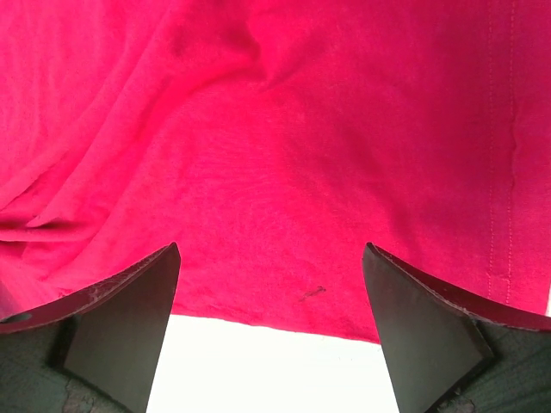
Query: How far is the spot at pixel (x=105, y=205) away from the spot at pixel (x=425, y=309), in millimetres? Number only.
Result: 250
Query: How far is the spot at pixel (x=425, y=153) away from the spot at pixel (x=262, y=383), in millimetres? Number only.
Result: 213
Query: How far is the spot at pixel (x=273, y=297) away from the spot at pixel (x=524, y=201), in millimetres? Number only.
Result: 147
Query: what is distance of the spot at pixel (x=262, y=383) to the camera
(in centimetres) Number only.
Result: 26.3
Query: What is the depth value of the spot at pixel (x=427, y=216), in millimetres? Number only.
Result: 158
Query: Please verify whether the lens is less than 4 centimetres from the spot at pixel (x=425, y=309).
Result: No.
